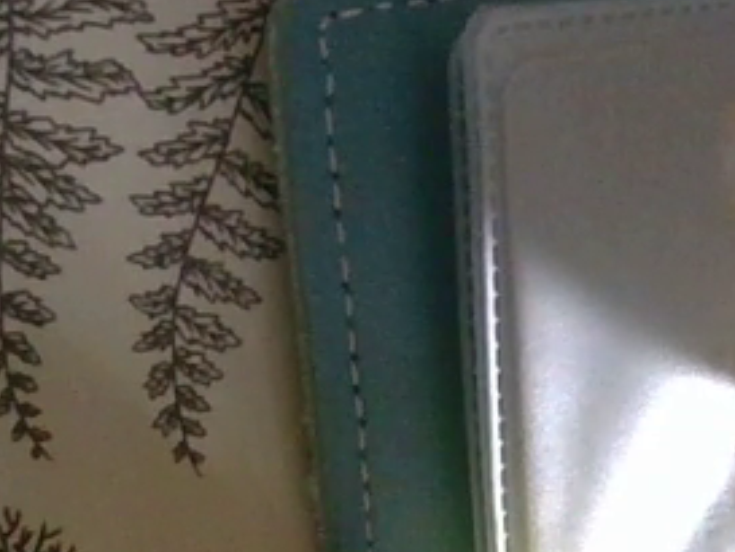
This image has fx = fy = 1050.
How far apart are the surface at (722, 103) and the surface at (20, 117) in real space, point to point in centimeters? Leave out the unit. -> 6.0
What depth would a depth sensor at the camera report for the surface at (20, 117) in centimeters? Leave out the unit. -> 7.5
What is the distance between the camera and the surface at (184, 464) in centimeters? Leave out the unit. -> 8.6
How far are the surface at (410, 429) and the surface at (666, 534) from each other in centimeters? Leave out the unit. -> 2.8
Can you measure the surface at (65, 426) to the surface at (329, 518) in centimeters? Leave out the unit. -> 2.4
